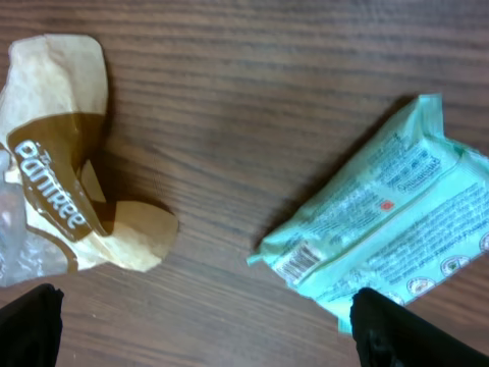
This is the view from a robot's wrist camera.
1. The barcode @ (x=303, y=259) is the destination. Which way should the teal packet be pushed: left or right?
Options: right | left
left
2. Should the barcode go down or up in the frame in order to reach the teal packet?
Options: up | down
up
